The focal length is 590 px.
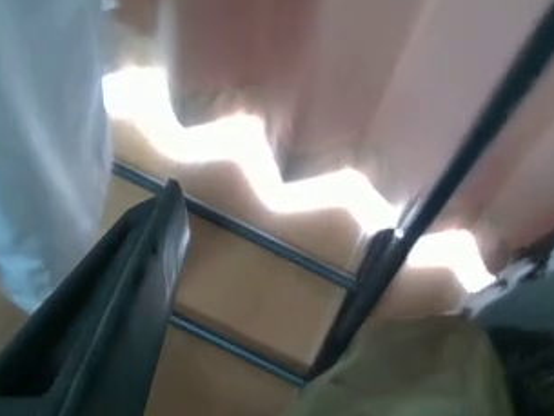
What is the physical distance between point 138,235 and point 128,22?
73.9 cm

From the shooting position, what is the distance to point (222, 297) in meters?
0.801

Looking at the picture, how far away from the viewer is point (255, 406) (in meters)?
0.745

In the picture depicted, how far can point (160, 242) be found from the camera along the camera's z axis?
145 mm

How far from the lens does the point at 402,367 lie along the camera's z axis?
346mm

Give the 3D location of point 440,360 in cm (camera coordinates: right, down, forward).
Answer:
(10.0, 9.3, 34.4)

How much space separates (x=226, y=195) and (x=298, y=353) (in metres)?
0.250

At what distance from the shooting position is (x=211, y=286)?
80.6 cm

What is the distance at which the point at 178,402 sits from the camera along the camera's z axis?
736 millimetres

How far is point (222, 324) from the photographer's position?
78.6cm

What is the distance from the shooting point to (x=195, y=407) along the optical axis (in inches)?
28.95

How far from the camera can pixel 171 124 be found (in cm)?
89.4

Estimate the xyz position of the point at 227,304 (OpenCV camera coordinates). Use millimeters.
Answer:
(-61, 129, 798)

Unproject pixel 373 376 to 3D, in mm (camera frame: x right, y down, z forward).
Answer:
(59, 102, 348)
